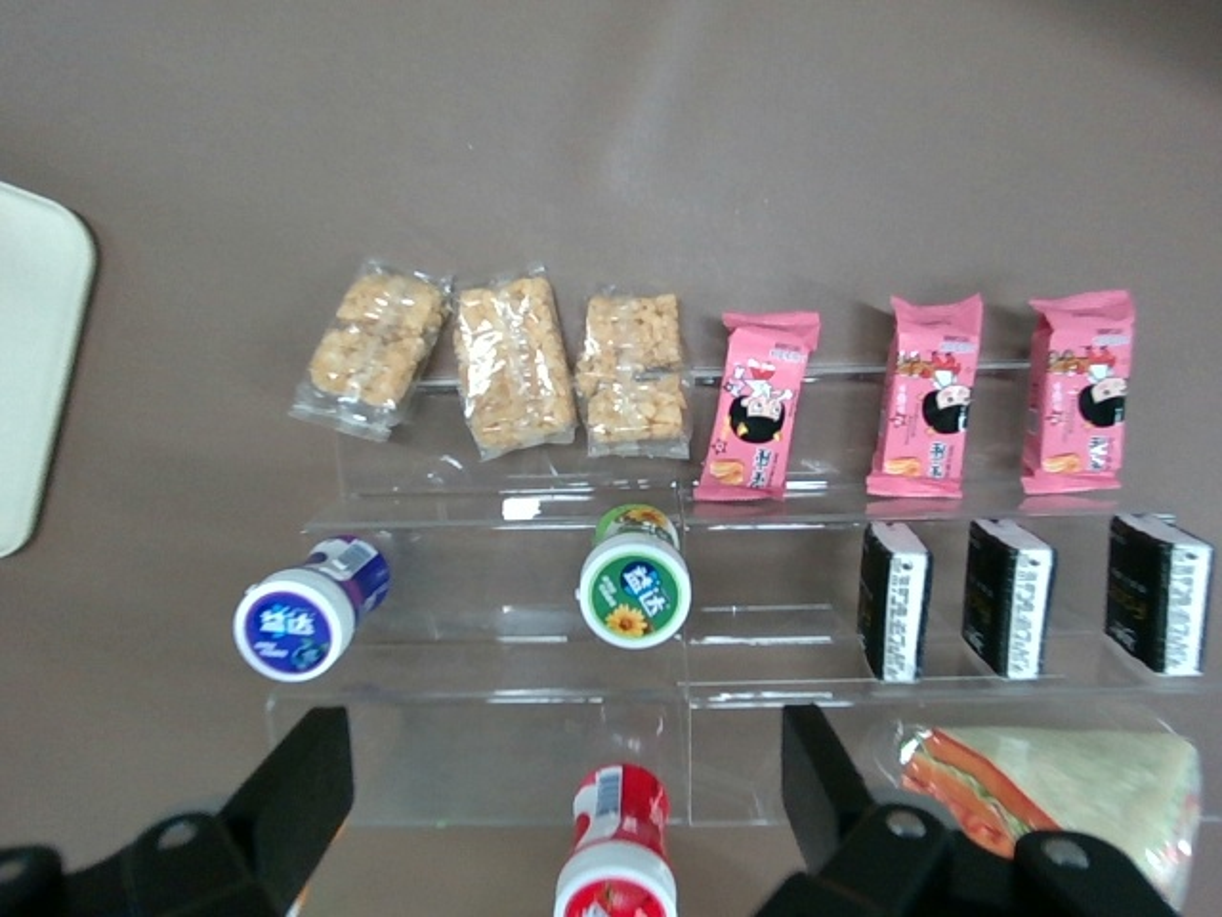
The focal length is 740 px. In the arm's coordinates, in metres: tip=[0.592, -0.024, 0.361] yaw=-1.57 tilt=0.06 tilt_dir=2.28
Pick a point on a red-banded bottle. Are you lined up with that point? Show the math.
Red-banded bottle: pixel (619, 870)
Where the gripper would land: (631, 448)
Error right in the picture ≈ -0.001 m
Error up in the picture ≈ -0.152 m
Picture right, in the arm's axes = (cos(yaw), sin(yaw)) = (cos(-1.57), sin(-1.57)) = (0.001, -1.000)
Picture up, in the arm's axes = (-sin(yaw), cos(yaw)) = (1.000, 0.001)
Move = error right × picture right + error up × picture up = -0.001 × (0.001, -1.000) + (-0.152) × (1.000, 0.001) = (-0.152, 0.001) m
Goal = tip + move = (0.592, -0.024) + (-0.152, 0.001) = (0.440, -0.023) m
Distance to move = √((-0.152)² + 0.001²) = 0.152 m
Lined up (within 0.02 m)? 0.152 ≥ 0.02, so no
